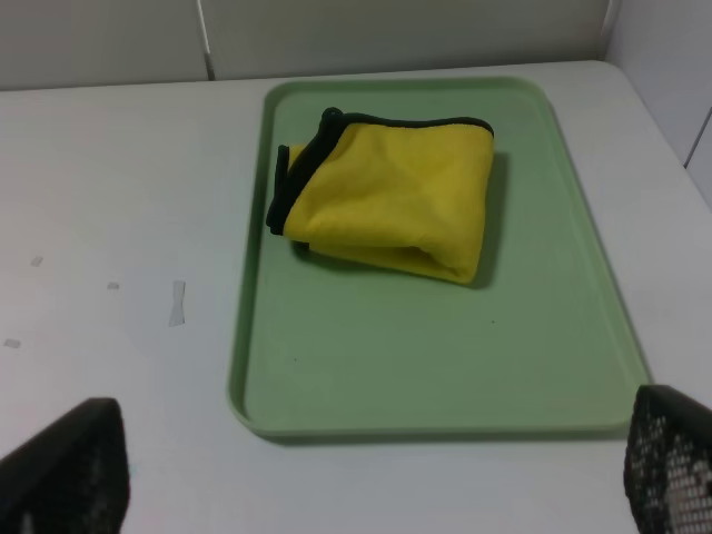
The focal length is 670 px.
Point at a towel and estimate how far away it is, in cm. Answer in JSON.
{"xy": [395, 206], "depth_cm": 49.3}
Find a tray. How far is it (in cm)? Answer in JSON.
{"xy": [434, 367], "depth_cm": 43.8}
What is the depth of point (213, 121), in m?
0.620
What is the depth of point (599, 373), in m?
0.434
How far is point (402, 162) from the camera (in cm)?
54.2
